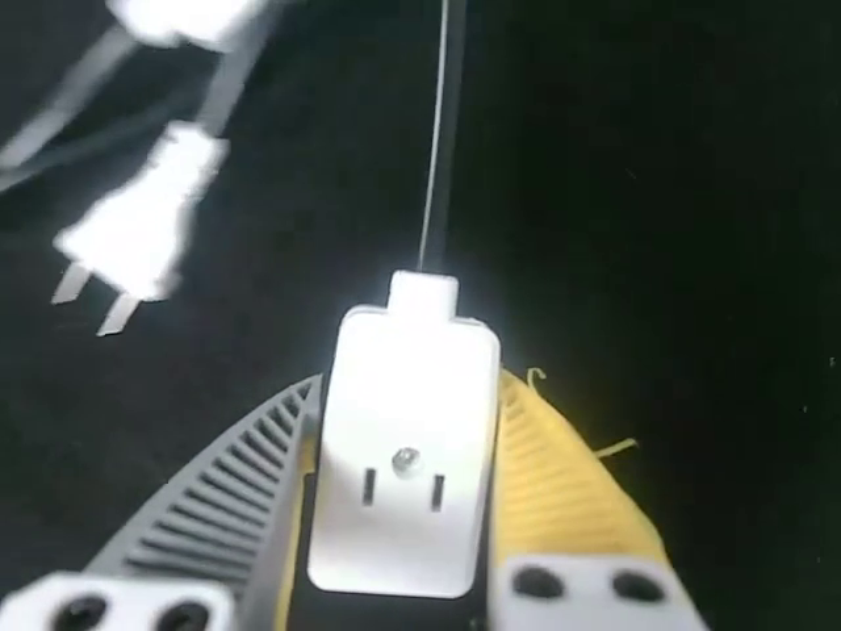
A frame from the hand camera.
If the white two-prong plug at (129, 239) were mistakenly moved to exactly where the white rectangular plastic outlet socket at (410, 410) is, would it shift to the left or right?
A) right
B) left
A
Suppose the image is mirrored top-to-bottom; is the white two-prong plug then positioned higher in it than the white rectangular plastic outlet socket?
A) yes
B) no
B
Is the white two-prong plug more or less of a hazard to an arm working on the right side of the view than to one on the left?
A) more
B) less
B
